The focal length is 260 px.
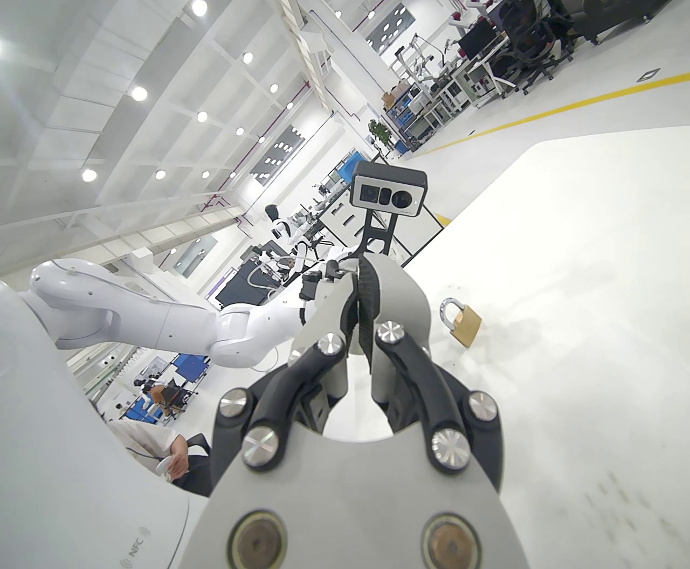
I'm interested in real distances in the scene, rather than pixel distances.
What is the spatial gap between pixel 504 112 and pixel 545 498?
4.044 m

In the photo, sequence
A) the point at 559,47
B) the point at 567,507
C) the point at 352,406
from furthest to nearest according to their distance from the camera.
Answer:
1. the point at 559,47
2. the point at 352,406
3. the point at 567,507

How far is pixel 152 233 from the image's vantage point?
4896 millimetres

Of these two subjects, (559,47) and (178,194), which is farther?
(178,194)

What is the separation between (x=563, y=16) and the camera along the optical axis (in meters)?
2.566

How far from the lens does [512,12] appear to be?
8.780 feet

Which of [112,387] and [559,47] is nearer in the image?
[559,47]

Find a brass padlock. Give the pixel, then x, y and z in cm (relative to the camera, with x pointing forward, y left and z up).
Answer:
(462, 323), at (32.3, -14.7, -6.5)

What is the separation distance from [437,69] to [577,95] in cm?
342.1

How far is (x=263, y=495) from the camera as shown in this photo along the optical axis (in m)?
0.050

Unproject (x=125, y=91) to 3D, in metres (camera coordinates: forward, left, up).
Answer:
(2.656, 2.492, 2.016)

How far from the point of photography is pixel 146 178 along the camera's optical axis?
3.993 m

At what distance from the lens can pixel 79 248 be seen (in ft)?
11.993

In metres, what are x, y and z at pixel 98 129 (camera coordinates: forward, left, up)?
(2.739, 2.890, 1.652)

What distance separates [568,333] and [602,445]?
10.2 cm

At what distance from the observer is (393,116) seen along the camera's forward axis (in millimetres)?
4955

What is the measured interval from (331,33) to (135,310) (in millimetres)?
5158

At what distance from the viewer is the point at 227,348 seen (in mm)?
435
